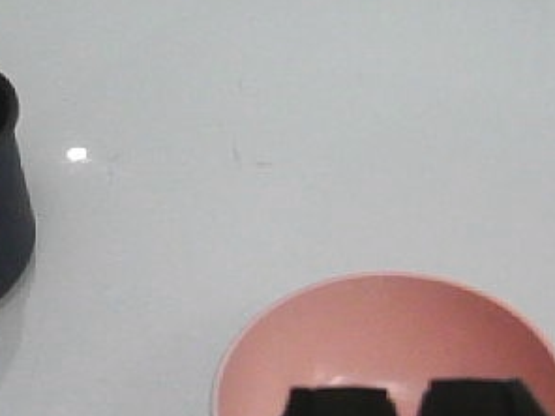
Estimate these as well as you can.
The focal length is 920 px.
Camera distance of pixel <445, 237>?
Answer:
Approx. 51.5 cm.
What's the distance to pixel <68, 126> from the camera position?
Answer:
Approx. 62.8 cm.
need distance pixel <68, 126> to pixel <30, 325>
Answer:
Approx. 19.4 cm.
